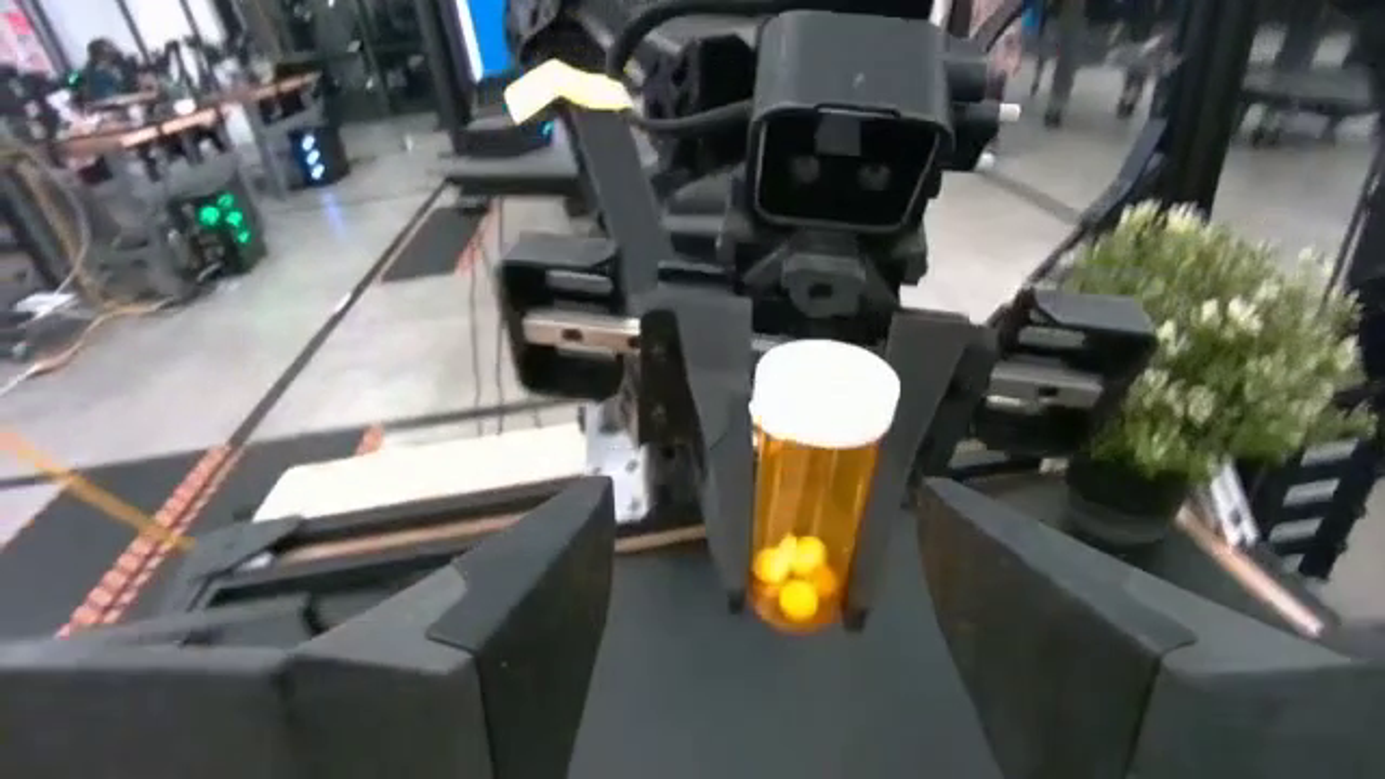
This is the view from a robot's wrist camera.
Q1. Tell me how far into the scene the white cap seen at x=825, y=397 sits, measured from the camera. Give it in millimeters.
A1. 123mm.

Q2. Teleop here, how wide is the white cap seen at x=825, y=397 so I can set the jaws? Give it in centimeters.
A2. About 2.6cm.

